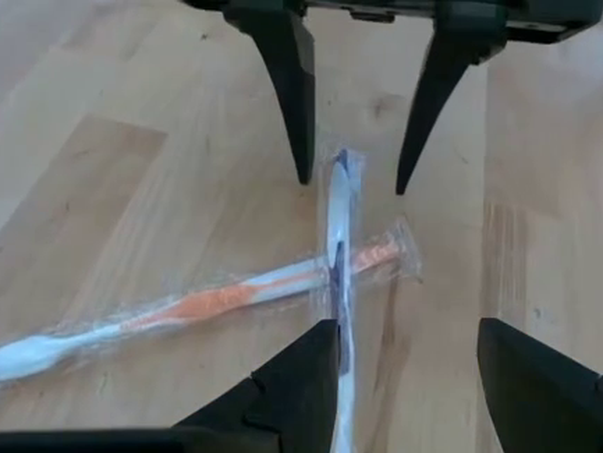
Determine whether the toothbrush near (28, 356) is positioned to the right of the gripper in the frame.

No

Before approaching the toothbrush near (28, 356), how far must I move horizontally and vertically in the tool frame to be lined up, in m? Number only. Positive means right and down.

-0.147, 0.045

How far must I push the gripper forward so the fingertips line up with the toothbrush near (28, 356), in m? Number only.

0.059

